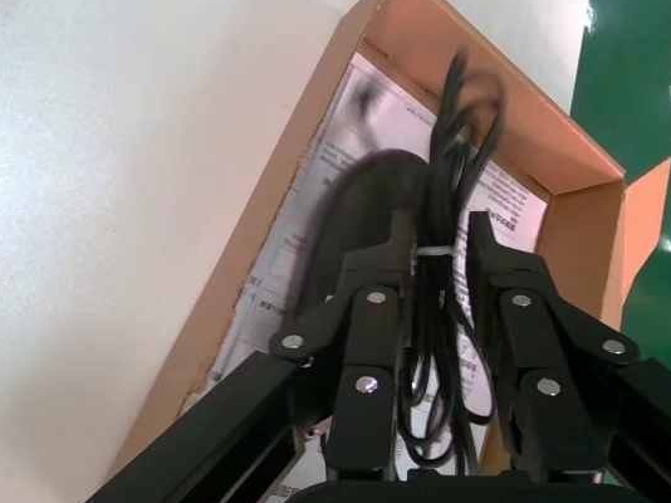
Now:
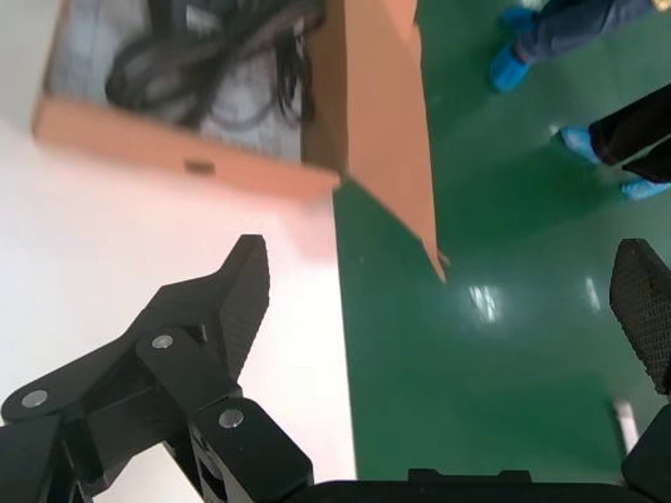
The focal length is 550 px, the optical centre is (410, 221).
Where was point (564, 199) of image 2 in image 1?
out of view
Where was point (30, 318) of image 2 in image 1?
out of view
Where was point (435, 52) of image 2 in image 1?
hidden
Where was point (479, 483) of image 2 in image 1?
on the gripper
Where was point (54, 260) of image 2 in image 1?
out of view
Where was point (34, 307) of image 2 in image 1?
out of view
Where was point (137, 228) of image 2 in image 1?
out of view
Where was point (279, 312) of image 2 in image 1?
out of view
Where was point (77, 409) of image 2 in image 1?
on the gripper
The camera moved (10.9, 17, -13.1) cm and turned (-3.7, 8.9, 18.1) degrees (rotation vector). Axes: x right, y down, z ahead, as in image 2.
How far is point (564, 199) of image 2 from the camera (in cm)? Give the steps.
Same point in image 1: out of view, so can't triangulate
Estimated depth: about 177.1 cm
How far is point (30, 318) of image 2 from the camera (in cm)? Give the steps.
Same point in image 1: out of view, so can't triangulate
Estimated depth: about 28.2 cm
